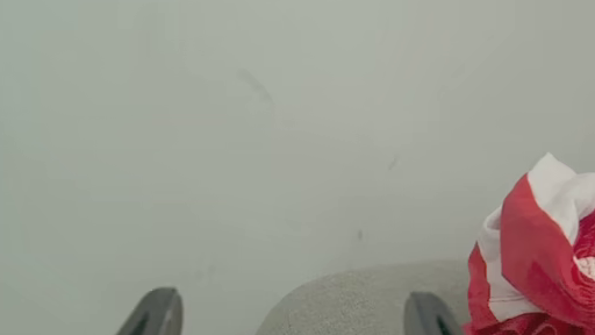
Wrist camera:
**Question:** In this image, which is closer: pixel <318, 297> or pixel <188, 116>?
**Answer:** Pixel <318, 297>.

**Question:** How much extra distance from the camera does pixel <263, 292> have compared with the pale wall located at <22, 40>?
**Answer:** About 13.1 cm.

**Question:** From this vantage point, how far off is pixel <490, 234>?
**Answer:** About 32.1 cm.

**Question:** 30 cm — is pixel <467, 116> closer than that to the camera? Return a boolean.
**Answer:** False

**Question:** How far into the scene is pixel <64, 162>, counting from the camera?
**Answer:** About 60.3 cm.

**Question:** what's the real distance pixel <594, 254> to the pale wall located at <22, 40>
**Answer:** About 52.7 cm.

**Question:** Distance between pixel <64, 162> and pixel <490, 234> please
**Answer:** About 45.6 cm.

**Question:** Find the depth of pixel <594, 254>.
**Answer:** About 24.8 cm.

